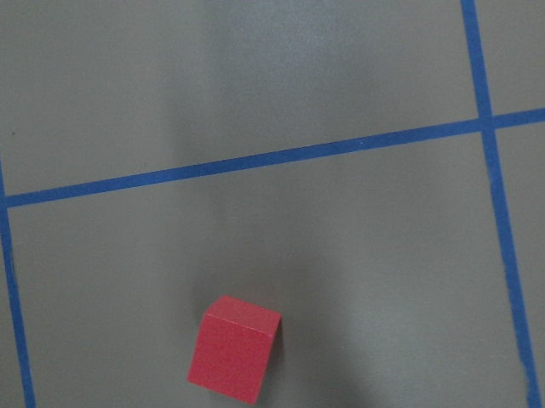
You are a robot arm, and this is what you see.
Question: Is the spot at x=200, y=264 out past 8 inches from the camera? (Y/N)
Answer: Y.

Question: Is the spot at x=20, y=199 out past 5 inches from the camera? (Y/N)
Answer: Y.

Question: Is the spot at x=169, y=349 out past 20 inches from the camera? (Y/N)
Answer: N.

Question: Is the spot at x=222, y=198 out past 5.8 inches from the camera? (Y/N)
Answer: Y.

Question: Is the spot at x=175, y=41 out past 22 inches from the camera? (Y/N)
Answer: N.

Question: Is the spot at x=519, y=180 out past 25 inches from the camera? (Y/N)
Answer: N.

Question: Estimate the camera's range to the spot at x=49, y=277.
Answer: Depth: 13.2 inches.

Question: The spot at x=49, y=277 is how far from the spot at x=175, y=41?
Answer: Looks like 8.9 inches.

